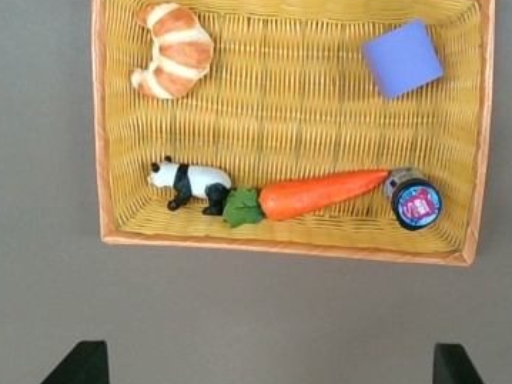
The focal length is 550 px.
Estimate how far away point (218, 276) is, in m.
0.652
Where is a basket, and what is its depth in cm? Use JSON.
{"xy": [290, 104], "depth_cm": 61.7}
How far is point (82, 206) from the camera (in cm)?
63.8
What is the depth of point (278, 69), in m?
0.611
